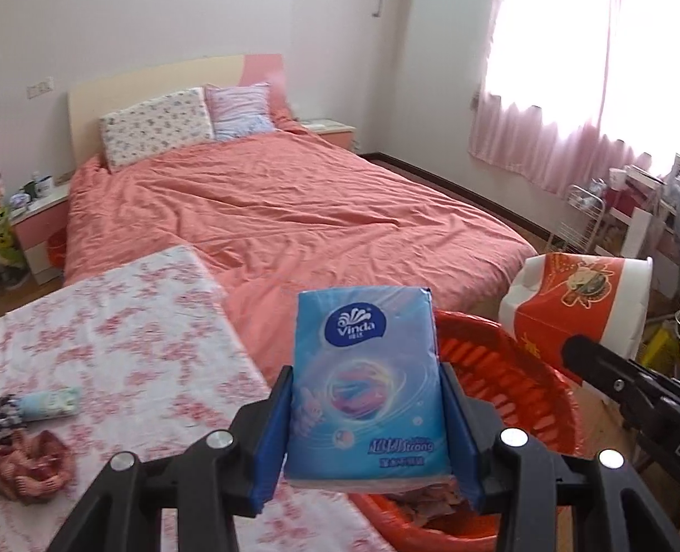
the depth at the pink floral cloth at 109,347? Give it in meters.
0.310 meters.
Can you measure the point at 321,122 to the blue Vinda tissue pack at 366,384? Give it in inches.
107.3 inches.
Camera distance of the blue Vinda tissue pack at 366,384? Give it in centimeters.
10.4 centimeters.
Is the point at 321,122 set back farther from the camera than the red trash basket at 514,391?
Yes.
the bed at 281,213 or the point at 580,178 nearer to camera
The bed at 281,213.
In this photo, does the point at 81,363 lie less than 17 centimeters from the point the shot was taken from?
No.
